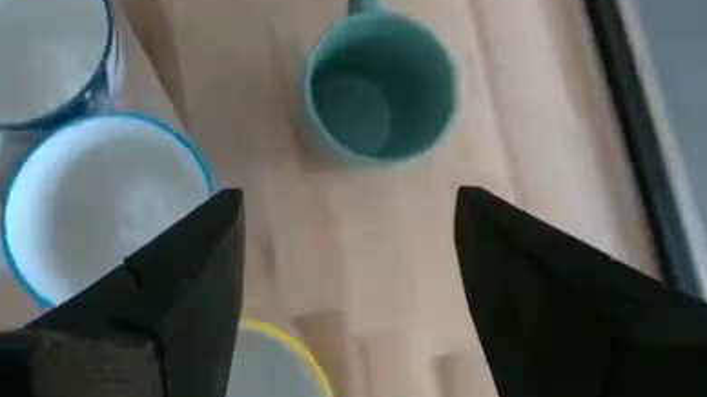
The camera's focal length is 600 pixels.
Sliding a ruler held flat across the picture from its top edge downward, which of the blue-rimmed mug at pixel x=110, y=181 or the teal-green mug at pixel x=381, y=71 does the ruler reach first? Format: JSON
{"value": "the teal-green mug"}
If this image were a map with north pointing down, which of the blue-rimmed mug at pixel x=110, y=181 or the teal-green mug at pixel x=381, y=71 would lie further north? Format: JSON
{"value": "the blue-rimmed mug"}
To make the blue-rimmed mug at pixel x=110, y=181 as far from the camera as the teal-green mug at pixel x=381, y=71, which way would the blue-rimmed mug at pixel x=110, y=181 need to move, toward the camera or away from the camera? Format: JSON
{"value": "away from the camera"}
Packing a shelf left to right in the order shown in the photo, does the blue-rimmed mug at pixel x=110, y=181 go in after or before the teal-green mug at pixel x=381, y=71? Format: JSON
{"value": "before"}
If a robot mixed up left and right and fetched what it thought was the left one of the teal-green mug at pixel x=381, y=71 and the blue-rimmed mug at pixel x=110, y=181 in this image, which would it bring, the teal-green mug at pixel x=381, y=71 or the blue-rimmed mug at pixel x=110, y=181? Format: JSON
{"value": "the teal-green mug"}
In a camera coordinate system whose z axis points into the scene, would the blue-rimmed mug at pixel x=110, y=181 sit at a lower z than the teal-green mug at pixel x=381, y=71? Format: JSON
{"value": "yes"}
